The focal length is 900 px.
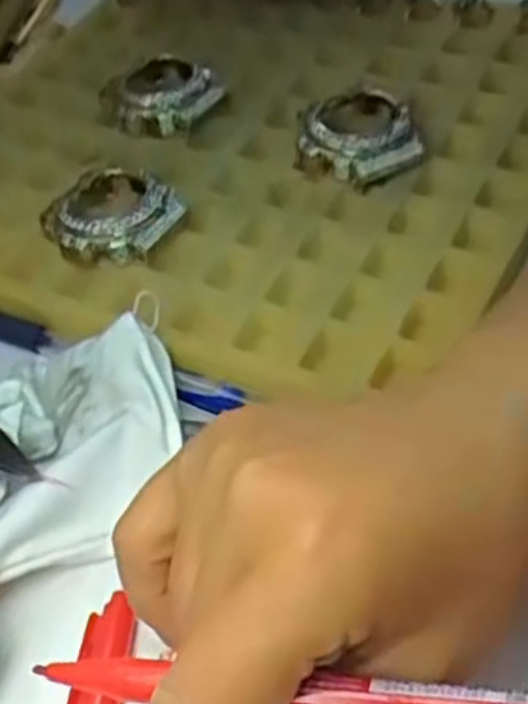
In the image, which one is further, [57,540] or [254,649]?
[57,540]

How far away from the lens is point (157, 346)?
0.305m

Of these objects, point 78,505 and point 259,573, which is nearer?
point 259,573

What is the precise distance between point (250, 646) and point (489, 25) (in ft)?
1.154

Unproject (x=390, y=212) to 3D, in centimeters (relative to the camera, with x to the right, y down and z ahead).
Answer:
(4.7, -5.1, 34.7)

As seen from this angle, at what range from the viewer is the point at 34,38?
1.573 feet

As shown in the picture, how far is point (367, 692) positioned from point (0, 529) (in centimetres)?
13.0

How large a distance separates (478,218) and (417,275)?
0.037 m

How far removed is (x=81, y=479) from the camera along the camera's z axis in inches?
10.65

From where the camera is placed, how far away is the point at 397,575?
17.1cm

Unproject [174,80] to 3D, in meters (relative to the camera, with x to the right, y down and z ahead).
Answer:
(-0.042, -0.123, 0.427)

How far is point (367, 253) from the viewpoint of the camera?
1.106ft

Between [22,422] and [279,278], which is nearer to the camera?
[22,422]

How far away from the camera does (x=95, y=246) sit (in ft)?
1.113

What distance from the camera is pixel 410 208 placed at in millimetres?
350

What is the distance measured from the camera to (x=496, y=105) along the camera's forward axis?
0.400 meters

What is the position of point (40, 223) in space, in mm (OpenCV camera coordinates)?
(-88, -50, 359)

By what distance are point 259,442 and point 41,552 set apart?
0.338 feet

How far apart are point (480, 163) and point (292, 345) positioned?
0.400ft

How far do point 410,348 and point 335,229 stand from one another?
6.5 centimetres

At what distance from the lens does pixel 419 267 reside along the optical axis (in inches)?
12.95

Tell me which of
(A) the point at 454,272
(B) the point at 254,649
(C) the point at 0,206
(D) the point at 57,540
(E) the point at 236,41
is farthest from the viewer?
(E) the point at 236,41

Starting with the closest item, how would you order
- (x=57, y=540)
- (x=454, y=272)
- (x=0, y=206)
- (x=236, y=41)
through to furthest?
1. (x=57, y=540)
2. (x=454, y=272)
3. (x=0, y=206)
4. (x=236, y=41)
